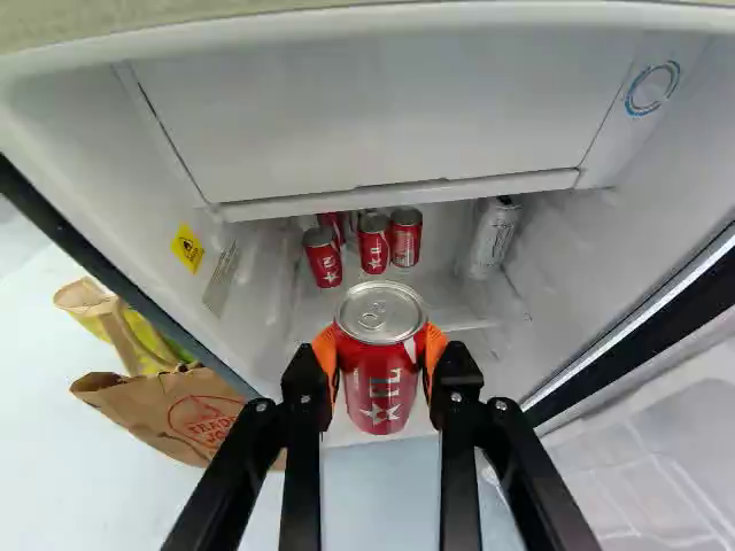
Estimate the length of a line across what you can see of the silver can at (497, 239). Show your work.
True span ≈ 5.9 cm
Endpoints: (475, 232), (510, 244)
Apparent span = √((510 - 475)² + (244 - 232)²) = 37 px
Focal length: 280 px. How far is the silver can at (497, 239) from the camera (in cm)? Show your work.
Depth = focal length × true span / apparent span = 280 × 5.9 / 37 = 44.6 cm
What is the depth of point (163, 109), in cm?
16.2
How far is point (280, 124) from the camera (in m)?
0.178
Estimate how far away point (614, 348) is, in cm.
29.3
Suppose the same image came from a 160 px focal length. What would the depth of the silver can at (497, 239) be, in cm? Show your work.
Depth = focal length × true span / apparent span = 160 × 5.9 / 37 = 25.5 cm
